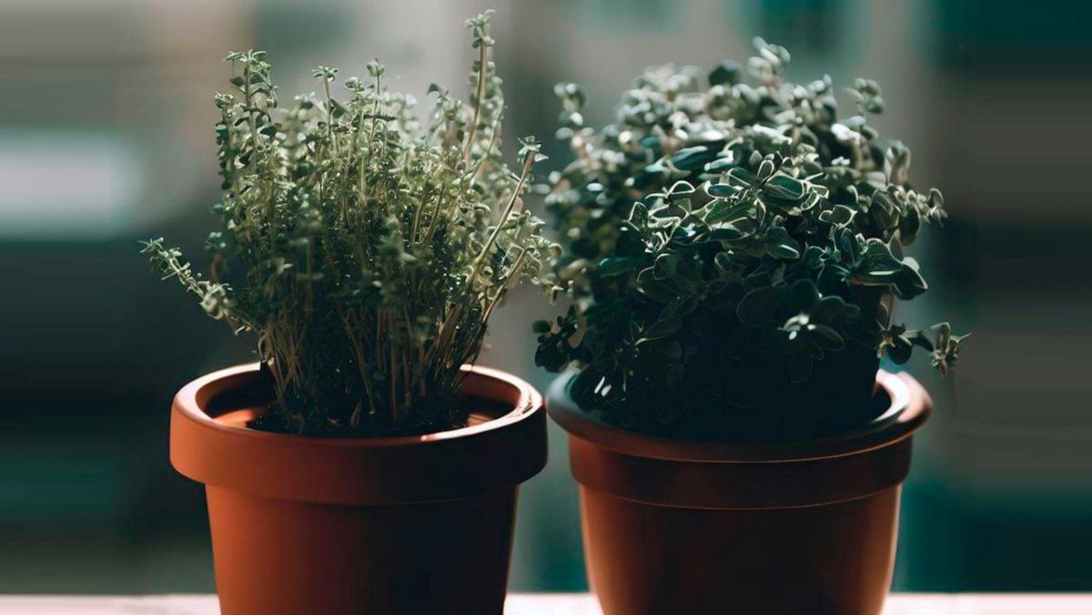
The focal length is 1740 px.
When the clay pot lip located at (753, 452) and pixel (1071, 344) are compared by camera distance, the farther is pixel (1071, 344).
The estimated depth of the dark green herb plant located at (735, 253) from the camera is 63.0 cm.
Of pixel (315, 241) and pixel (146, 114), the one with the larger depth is pixel (146, 114).
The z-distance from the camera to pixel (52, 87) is 83.7 cm.
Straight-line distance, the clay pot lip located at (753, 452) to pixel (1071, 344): 27.6 cm.
